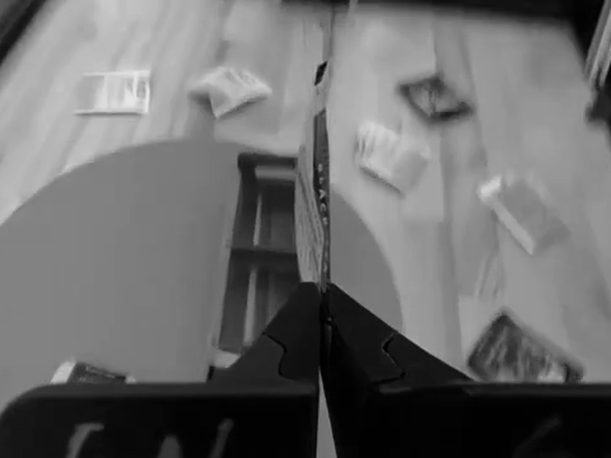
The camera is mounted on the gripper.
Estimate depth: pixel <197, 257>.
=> 36.9 centimetres.
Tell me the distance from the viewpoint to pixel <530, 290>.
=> 38.7 centimetres.
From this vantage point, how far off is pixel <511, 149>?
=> 47.6 centimetres.
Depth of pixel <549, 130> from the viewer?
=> 49.8 centimetres.
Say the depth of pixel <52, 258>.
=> 35.4 centimetres.
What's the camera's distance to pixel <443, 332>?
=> 35.8 centimetres.
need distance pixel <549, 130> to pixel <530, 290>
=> 21.9 centimetres.
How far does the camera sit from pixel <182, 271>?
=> 36.0 centimetres.
